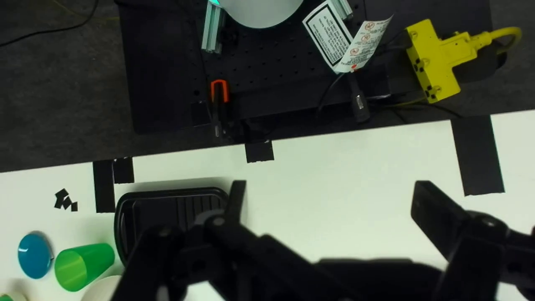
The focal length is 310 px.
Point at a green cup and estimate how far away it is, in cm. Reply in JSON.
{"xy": [82, 261], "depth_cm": 54.5}
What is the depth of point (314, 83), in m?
0.483
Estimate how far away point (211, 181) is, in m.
0.557
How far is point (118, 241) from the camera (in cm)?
58.4
